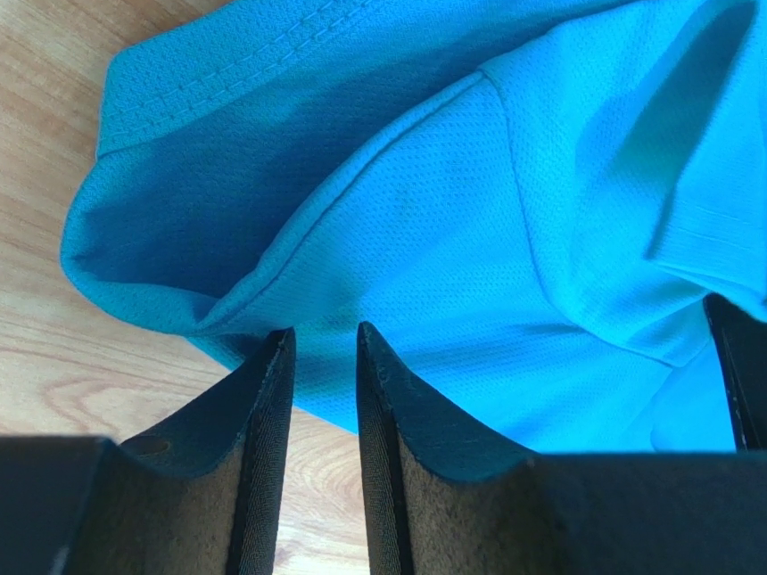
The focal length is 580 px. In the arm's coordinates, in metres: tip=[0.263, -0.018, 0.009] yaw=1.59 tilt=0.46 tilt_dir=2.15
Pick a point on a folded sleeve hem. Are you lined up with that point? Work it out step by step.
Folded sleeve hem: pixel (189, 294)
Going straight down, the gripper lands at: (320, 330)
Gap right in the picture ≈ -0.031 m
Gap up in the picture ≈ 0.023 m
Picture right, in the arm's axes = (cos(yaw), sin(yaw)) = (cos(1.59), sin(1.59)) = (-0.019, 1.000)
Picture up, in the arm's axes = (-sin(yaw), cos(yaw)) = (-1.000, -0.019)
Move = gap right × picture right + gap up × picture up = -0.031 × (-0.019, 1.000) + 0.023 × (-1.000, -0.019) = (-0.022, -0.031) m
Goal = tip + move = (0.263, -0.018) + (-0.022, -0.031) = (0.241, -0.049) m
Length of the move = √((-0.022)² + (-0.031)²) = 0.038 m
Lined up (within 0.02 m)? 0.038 ≥ 0.02, so no
